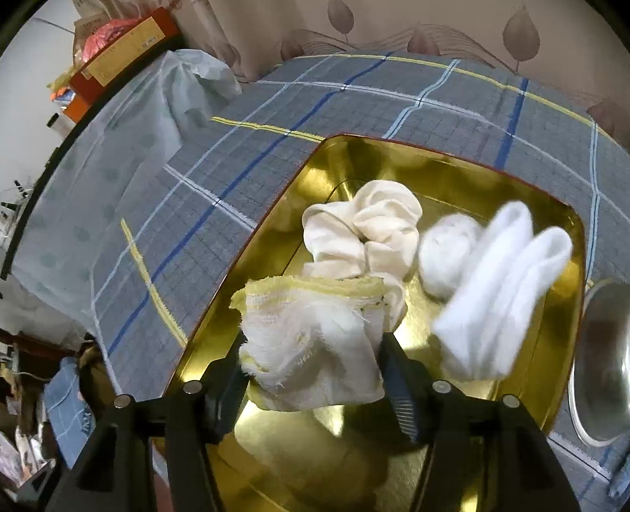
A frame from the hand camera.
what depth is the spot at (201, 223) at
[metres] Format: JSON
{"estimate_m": 0.234}
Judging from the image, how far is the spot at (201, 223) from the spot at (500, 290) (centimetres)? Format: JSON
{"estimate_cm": 24.5}
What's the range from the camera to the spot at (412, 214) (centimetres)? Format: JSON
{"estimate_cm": 13.4}
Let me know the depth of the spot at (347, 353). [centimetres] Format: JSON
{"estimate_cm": 9.5}
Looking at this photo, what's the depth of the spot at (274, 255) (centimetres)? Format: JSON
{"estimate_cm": 15.9}
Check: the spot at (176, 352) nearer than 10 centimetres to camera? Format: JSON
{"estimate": false}
